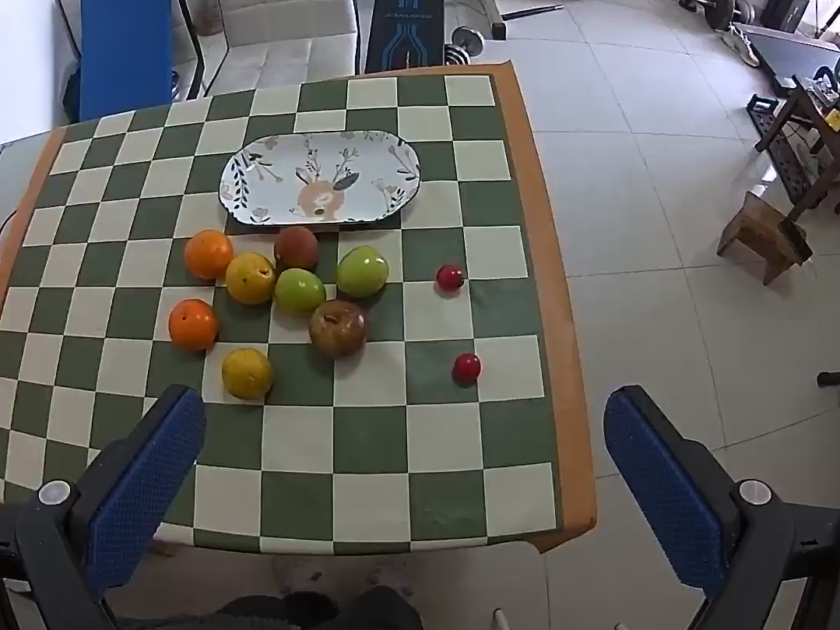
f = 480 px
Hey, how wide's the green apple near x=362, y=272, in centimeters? 5.9 cm
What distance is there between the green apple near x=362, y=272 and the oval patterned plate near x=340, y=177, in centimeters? 16.8 cm
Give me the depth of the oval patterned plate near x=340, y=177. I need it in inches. 25.3 in
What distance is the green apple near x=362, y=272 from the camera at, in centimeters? 53.7 cm
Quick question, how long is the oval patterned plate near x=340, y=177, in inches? 10.8 in
